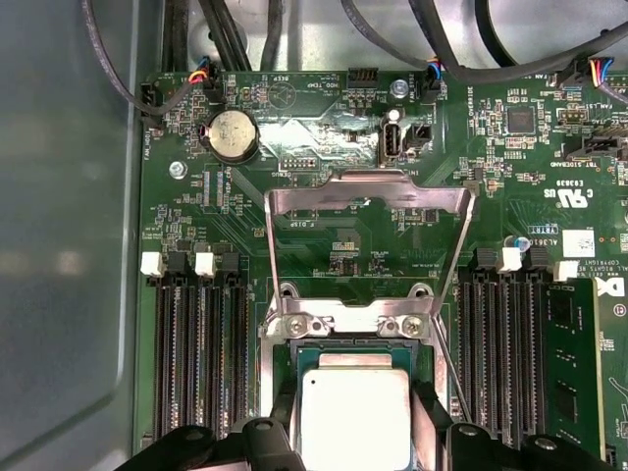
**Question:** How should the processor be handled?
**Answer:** Hold it by its edges and avoid touching the contacts underneath.

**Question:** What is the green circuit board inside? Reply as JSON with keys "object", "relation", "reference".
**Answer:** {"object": "green circuit board", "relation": "in", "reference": "metal case"}

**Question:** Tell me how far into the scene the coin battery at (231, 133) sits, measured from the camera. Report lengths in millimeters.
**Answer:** Depth: 161 mm.

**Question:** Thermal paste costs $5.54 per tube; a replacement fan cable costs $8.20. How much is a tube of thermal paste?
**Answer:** A tube of thermal paste costs $5.54.

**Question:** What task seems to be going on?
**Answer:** A gripper seems to be installing or removing a processor at an open socket on a computer board.

